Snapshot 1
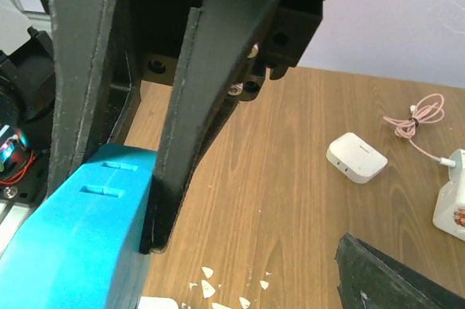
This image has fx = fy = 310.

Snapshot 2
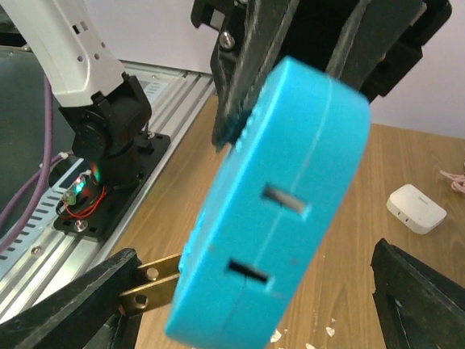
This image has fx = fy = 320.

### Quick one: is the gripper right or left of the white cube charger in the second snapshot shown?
left

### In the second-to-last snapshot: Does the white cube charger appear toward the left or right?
right

